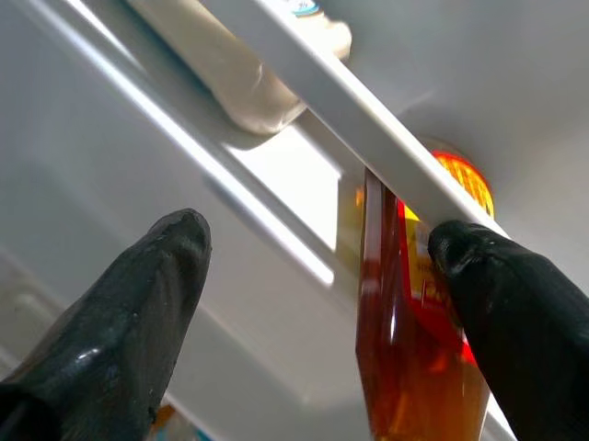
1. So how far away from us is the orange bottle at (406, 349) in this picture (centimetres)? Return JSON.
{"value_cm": 9.7}
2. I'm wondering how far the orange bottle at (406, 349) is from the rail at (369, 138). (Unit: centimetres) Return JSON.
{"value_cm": 5.6}
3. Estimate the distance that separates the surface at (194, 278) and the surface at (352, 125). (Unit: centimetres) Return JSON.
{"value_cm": 5.2}
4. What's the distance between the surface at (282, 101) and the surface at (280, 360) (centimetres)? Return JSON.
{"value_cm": 22.0}
